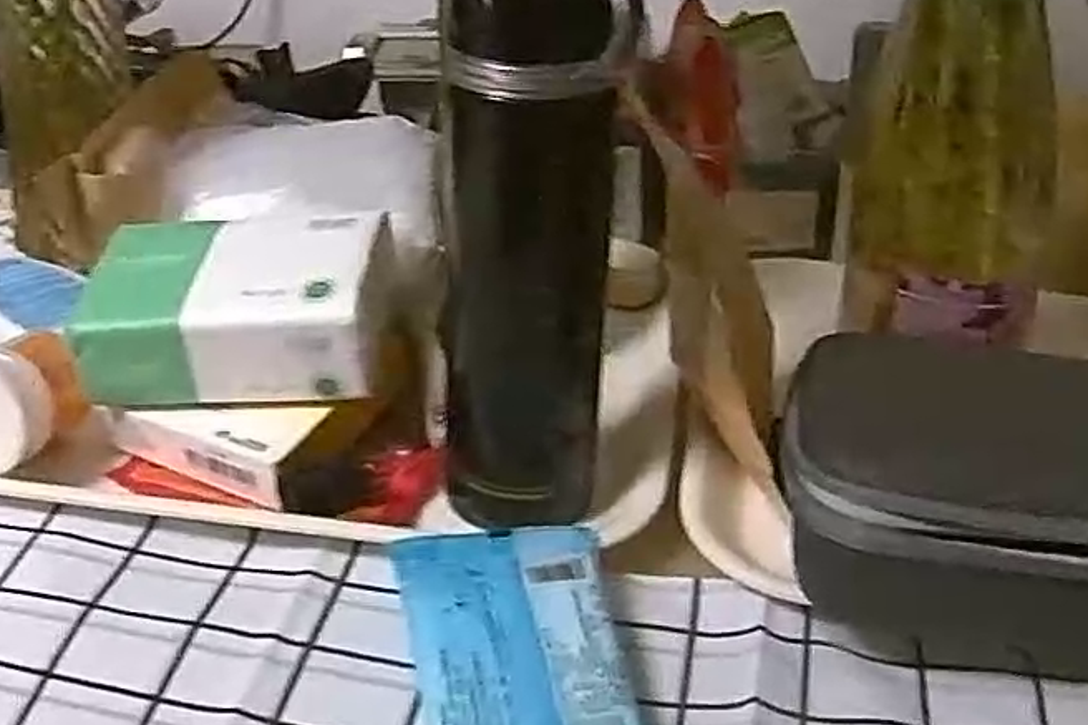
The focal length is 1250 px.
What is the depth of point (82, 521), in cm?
53.4
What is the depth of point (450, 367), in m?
0.501
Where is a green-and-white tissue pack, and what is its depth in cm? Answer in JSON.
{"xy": [246, 312], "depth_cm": 50.5}
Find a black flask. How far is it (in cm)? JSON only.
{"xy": [528, 229], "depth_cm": 44.5}
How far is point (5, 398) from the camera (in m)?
0.521
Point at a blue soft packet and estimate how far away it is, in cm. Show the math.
Location: (528, 677)
Edges: (416, 688), (629, 656)
Span in pixels = √((629 - 416)² + (688 - 656)²) = 215 px
Real span ≈ 7.6 cm
Distance = focal length · real span / span in pixels = 1250 · 7.6 / 215 = 44.2 cm
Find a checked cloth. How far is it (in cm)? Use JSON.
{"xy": [146, 694], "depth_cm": 45.0}
